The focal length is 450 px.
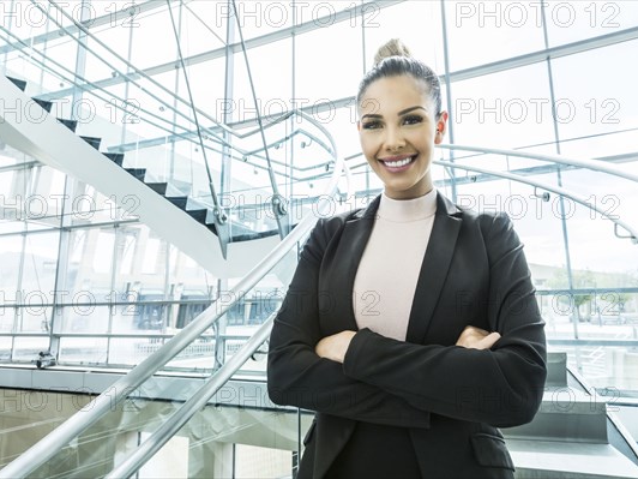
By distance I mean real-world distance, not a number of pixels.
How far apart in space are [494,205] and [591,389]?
2.00 m

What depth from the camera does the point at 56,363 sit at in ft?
26.5

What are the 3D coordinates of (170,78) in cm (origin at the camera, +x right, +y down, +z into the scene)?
(-277, -301, 845)

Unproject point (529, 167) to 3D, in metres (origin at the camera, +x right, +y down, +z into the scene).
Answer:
(1.35, -0.46, 2.81)

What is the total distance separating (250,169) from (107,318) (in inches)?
237

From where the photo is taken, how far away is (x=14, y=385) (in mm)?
7212

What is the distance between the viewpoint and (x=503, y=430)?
5.80ft

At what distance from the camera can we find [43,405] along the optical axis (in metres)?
6.60

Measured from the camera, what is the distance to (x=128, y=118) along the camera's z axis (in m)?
4.22

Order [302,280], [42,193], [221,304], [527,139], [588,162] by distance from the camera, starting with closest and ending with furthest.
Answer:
1. [302,280]
2. [221,304]
3. [588,162]
4. [527,139]
5. [42,193]

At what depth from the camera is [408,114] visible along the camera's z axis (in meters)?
0.84

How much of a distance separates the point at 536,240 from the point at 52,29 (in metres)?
4.97

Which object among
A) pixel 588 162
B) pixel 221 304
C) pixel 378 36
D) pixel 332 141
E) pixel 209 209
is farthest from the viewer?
pixel 378 36

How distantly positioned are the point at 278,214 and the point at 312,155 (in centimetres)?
60

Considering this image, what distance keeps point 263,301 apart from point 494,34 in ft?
18.9

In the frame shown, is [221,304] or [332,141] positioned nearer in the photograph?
[221,304]

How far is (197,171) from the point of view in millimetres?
4097

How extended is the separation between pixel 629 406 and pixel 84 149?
171 inches

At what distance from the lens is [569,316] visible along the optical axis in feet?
9.83

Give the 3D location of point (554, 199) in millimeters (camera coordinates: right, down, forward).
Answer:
(1527, -256, 2838)

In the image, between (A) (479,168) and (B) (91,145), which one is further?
(B) (91,145)

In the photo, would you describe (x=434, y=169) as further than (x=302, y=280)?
Yes

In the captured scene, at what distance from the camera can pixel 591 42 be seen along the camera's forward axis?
579 cm
